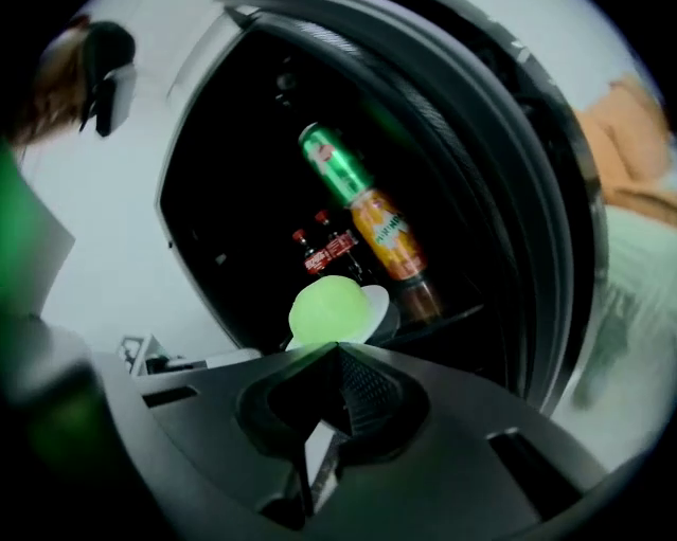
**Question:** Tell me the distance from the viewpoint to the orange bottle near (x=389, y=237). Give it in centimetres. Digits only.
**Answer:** 17.3

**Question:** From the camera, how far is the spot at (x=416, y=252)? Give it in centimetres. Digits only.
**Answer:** 17.3

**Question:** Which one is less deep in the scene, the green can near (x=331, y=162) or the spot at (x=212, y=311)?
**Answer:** green can near (x=331, y=162)

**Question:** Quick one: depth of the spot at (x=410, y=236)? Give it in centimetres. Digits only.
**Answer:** 17.1

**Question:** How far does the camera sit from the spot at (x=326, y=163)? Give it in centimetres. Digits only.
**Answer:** 16.3

